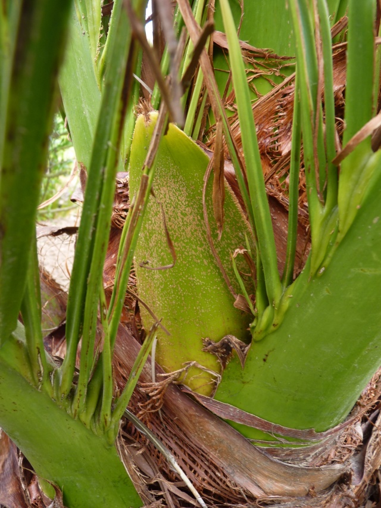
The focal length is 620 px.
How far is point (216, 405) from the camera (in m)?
0.548
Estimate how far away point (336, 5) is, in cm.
57.0
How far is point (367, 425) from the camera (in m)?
0.683
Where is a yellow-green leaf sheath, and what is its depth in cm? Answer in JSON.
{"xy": [194, 265], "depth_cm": 54.7}
